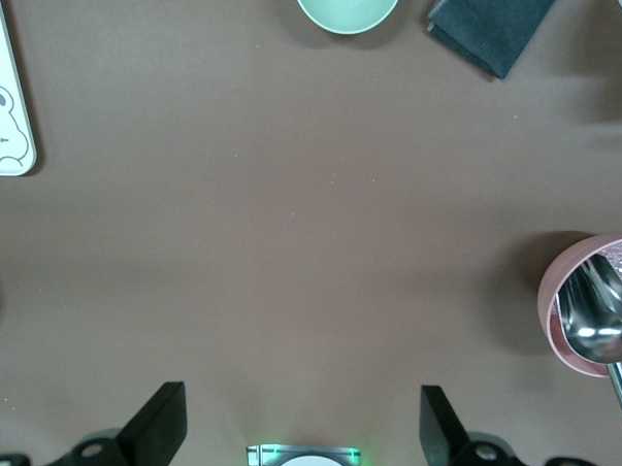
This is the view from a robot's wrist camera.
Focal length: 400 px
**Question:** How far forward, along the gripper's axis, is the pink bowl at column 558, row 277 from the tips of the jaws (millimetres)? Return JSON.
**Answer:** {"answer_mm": 319}

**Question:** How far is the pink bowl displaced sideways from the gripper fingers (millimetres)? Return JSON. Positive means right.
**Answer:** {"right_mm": 290}

